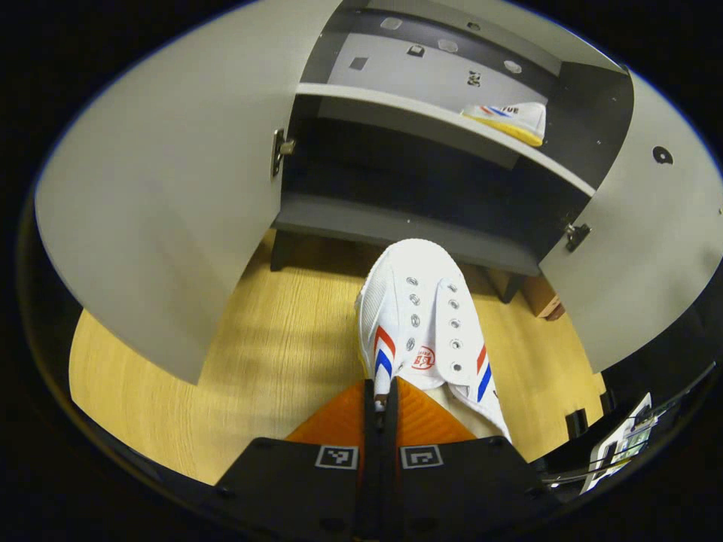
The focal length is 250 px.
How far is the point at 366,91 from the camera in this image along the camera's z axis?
0.798ft

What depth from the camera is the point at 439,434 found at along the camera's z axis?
60 millimetres

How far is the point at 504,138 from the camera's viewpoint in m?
0.249

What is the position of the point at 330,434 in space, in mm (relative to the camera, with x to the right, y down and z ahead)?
(-12, 63, 63)

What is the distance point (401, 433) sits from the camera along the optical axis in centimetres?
6.3

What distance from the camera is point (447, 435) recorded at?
0.059m

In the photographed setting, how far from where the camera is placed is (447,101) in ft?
1.152

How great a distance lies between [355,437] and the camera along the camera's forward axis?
0.062m

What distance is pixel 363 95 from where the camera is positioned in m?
0.249

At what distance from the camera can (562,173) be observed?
270 mm
